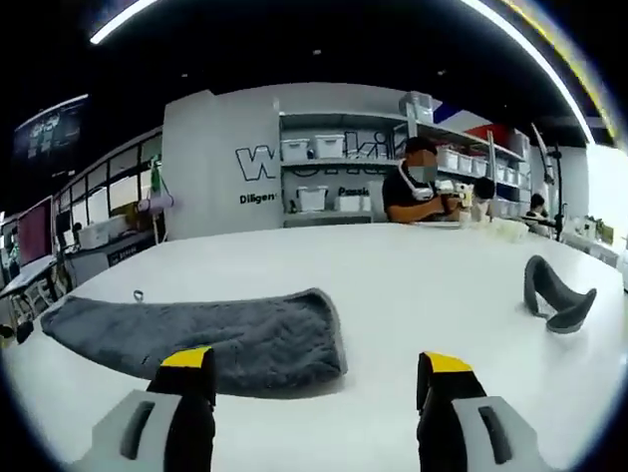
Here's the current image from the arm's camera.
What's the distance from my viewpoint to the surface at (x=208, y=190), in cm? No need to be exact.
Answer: Approximately 253 centimeters.
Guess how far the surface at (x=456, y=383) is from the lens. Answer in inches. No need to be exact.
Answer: The surface at (x=456, y=383) sits about 2 inches away.
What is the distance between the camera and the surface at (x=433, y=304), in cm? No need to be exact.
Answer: 29 centimeters, roughly.
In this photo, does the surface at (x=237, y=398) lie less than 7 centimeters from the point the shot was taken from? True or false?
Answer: False.
